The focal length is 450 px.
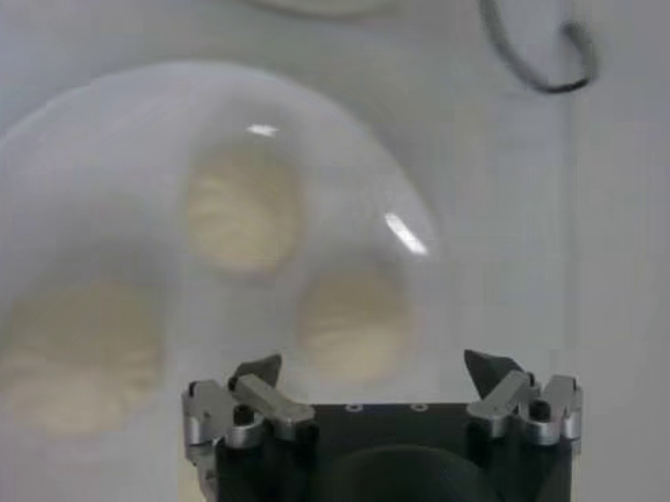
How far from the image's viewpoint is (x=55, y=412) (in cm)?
24.7

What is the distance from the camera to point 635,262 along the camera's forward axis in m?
0.397

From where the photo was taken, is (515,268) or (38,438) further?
(515,268)

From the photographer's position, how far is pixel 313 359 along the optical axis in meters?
0.313

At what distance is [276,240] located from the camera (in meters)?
0.308

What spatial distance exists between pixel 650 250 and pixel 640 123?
0.392ft

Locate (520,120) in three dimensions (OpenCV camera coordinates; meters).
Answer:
(0.180, -0.126, 0.430)

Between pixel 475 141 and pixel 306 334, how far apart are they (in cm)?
23.3

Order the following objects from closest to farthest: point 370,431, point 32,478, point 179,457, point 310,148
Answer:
point 370,431 → point 32,478 → point 179,457 → point 310,148

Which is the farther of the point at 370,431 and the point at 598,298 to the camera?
the point at 598,298

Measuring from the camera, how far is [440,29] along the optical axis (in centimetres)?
39.6

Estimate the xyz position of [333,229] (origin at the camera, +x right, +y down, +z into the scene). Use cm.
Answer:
(-0.1, -1.5, 32.6)

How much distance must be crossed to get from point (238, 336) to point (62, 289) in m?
0.103

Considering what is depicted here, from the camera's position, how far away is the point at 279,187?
0.310 m

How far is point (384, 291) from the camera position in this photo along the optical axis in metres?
0.334

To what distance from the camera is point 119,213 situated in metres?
0.268

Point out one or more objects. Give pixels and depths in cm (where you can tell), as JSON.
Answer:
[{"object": "dark cable", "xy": [558, 89]}, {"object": "baozi", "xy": [352, 319], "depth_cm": 32.6}]

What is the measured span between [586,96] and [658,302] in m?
0.223
